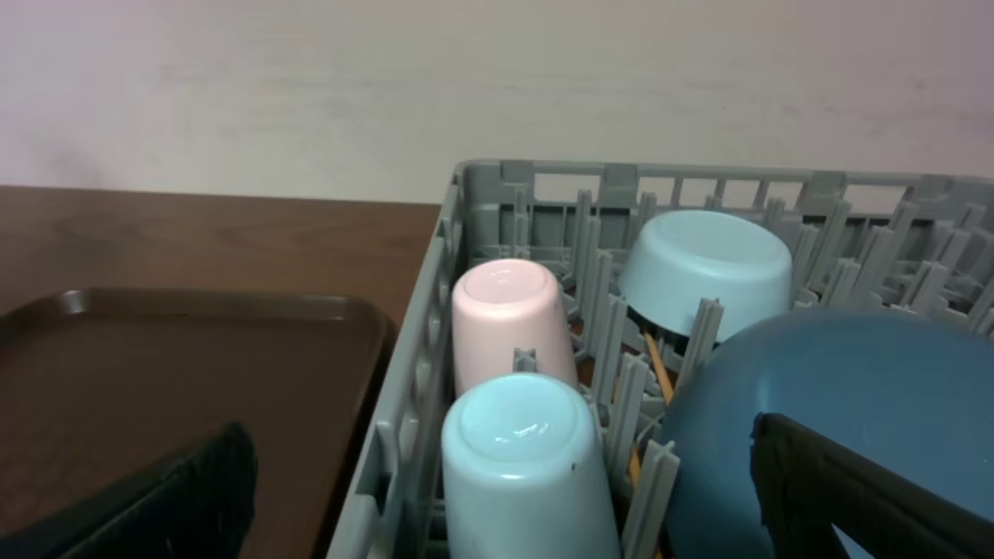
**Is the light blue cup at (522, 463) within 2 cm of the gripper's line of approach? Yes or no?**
no

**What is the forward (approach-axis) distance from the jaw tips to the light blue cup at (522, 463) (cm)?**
5.6

